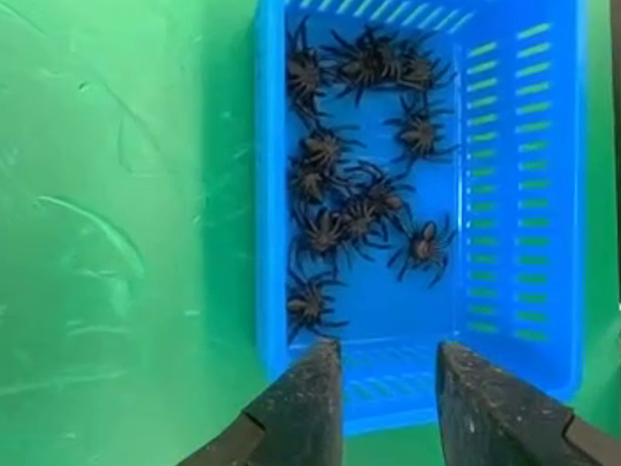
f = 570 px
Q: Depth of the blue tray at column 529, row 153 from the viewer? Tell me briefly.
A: About 209 millimeters from the camera.
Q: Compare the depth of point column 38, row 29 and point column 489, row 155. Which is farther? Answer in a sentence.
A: It's point column 489, row 155.
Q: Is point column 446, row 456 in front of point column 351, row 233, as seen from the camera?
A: Yep
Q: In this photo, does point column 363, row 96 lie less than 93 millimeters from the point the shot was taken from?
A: Nope
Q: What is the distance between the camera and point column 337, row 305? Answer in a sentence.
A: The camera is 218 millimeters from point column 337, row 305.
